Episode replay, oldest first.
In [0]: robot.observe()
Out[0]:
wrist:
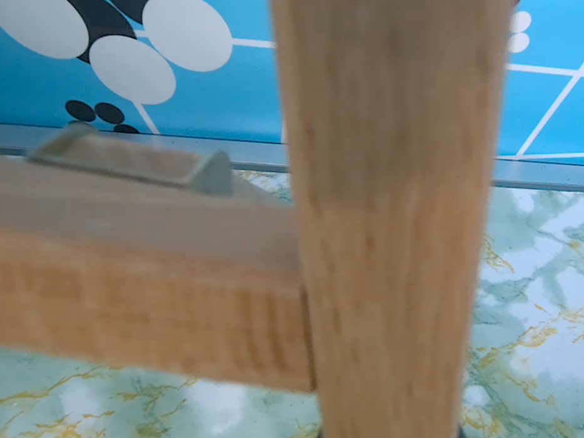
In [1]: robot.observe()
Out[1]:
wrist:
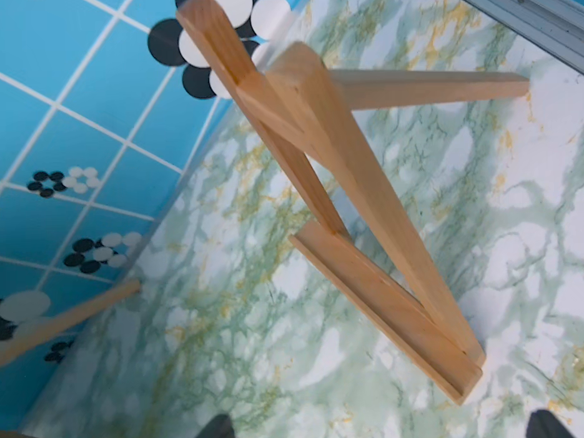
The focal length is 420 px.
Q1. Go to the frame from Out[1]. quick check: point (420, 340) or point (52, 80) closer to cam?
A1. Point (420, 340)

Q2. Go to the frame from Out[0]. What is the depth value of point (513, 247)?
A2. About 280 millimetres

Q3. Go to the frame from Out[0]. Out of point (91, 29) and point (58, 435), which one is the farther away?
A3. Point (91, 29)

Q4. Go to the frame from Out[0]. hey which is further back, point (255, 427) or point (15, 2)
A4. Point (15, 2)

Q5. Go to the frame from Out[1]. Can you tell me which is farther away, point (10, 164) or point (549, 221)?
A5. Point (10, 164)

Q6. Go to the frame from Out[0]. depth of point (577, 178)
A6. About 309 millimetres

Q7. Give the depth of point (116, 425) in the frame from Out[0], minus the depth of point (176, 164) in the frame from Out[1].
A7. -372 millimetres

